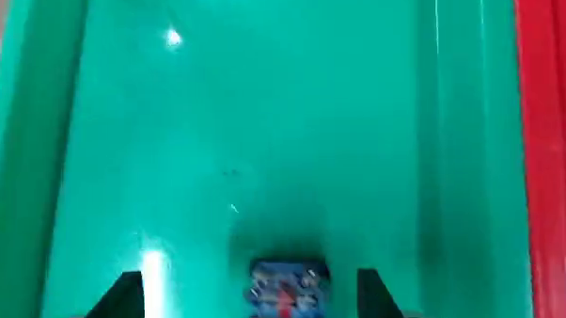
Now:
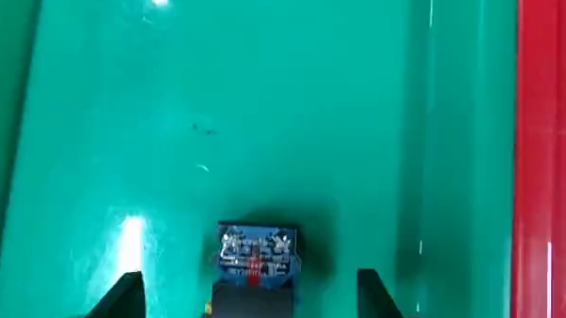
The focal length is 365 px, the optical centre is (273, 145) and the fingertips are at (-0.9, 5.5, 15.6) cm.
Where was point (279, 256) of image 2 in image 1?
[307, 289]
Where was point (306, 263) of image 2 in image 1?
[332, 295]
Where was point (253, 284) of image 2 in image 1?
[283, 317]
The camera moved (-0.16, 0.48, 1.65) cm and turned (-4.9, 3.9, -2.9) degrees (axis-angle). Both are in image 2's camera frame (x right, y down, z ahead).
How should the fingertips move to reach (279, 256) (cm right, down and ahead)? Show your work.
In image 1: (307, 289)
Lens distortion: small
Without the rotation = (307, 289) rotated by (4.9, -3.9, 2.9) degrees = (275, 254)
Disparity in x = 275 - 279 = -4 px, too small to triangulate
Depth by eye ≈ 14.7 cm
Right of the camera = (x - centre x) * depth / focal length = (279 - 273) * 14.7 / 365 = 0.2 cm
Down from the camera = (y - centre y) * depth / focal length = (256 - 145) * 14.7 / 365 = 4.5 cm
From the fingertips = (right, down, depth) - fingertips = (0.2, 4.5, 14.7) - (-0.9, 5.5, 15.6) = (1.1, -1.0, -0.9) cm
Between the fingers? maybe
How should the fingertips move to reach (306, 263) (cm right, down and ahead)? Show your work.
In image 1: (332, 295)
Lens distortion: small
Without the rotation = (332, 295) rotated by (4.9, -3.9, 2.9) degrees = (299, 261)
Disparity in x = 299 - 306 = -7 px, too small to triangulate
Depth by eye ≈ 17.0 cm
Right of the camera = (x - centre x) * depth / focal length = (306 - 273) * 17.0 / 365 = 1.5 cm
Down from the camera = (y - centre y) * depth / focal length = (263 - 145) * 17.0 / 365 = 5.5 cm
From the fingertips = (right, down, depth) - fingertips = (1.5, 5.5, 17.0) - (-0.9, 5.5, 15.6) = (2.4, 0.0, 1.4) cm
Between the fingers? maybe
